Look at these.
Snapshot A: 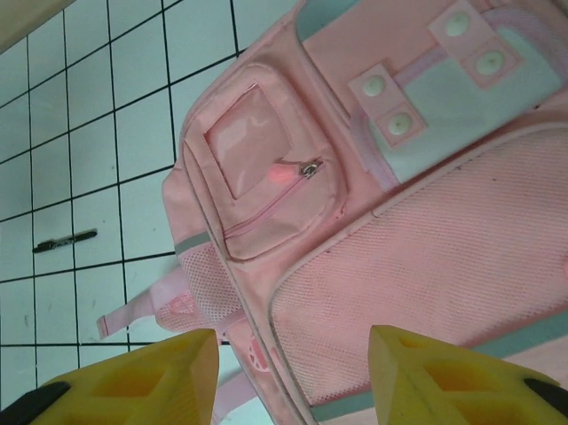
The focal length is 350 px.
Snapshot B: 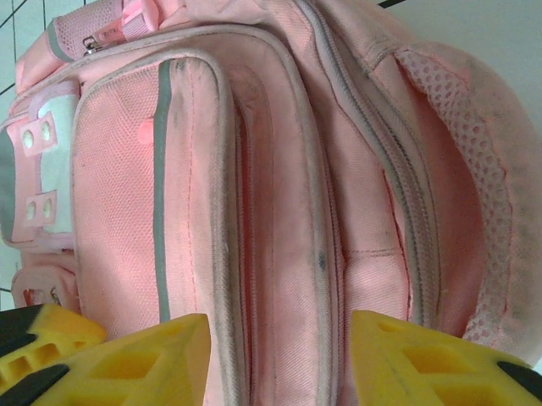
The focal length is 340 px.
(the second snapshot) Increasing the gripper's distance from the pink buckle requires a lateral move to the right.
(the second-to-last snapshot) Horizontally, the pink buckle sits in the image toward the right.
